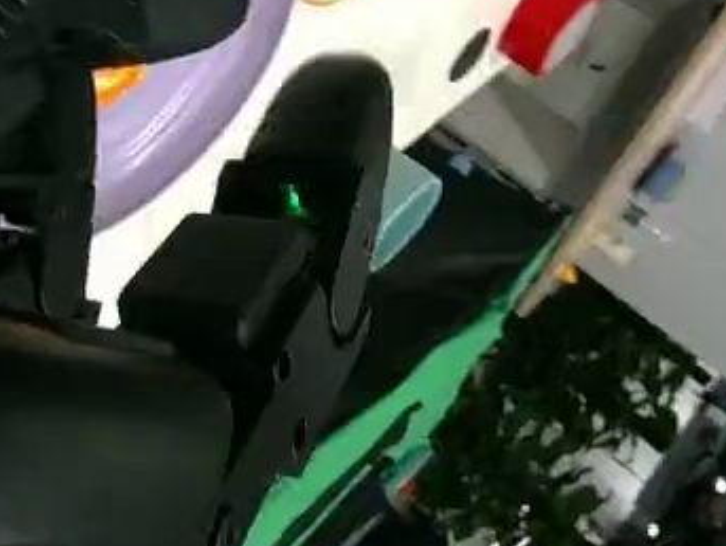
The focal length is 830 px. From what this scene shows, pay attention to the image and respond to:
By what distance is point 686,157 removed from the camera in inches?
91.62

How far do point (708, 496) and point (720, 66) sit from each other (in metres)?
3.269

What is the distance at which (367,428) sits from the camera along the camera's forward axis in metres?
1.066

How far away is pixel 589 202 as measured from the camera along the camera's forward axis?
2238mm

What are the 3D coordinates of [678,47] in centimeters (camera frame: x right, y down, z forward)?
(74.7, -54.3, 205.2)

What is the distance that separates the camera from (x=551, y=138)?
2.397 metres

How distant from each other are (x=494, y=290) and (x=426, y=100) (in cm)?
50.9

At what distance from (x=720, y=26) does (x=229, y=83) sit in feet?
5.454

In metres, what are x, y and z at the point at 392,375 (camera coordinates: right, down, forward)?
(0.033, 0.124, 1.044)

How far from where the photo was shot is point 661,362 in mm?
4112

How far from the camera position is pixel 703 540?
4.794 m

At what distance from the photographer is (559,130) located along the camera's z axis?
93.23 inches

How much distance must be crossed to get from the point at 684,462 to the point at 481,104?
9.773 feet

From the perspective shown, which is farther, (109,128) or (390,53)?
(390,53)

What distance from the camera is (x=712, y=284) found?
8.384 ft

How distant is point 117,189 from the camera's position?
391 millimetres

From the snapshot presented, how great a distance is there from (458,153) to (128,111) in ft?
3.220

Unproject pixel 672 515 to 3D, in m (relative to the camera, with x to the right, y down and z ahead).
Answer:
(1.639, 1.294, 4.852)

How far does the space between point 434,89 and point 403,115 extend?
45 millimetres
